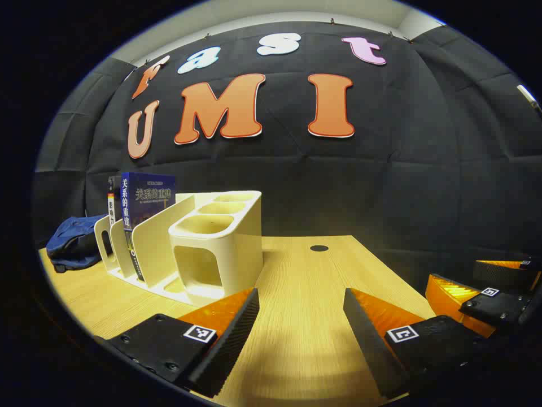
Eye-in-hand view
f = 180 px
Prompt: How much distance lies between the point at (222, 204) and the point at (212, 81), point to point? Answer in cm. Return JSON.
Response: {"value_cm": 66.6}

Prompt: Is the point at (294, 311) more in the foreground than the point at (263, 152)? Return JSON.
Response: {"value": true}

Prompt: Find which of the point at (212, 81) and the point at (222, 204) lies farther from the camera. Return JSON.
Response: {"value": "point at (212, 81)"}

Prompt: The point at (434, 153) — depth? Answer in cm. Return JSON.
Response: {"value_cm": 42.0}

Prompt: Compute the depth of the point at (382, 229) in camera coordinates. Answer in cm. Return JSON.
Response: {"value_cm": 60.1}

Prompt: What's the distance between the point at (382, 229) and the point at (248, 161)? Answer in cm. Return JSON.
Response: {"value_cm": 59.2}

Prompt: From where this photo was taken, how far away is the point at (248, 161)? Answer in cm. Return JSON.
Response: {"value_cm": 64.5}

